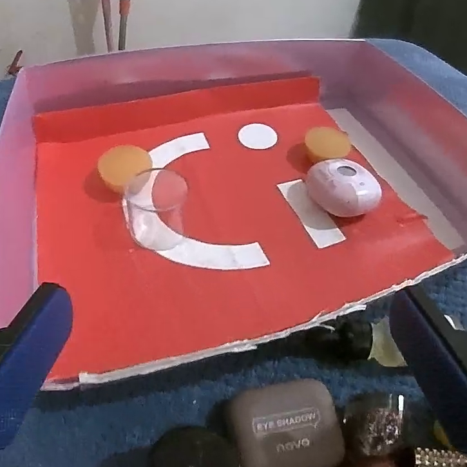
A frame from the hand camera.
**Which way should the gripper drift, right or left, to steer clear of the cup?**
right

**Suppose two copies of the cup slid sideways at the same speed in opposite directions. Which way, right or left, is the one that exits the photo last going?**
right

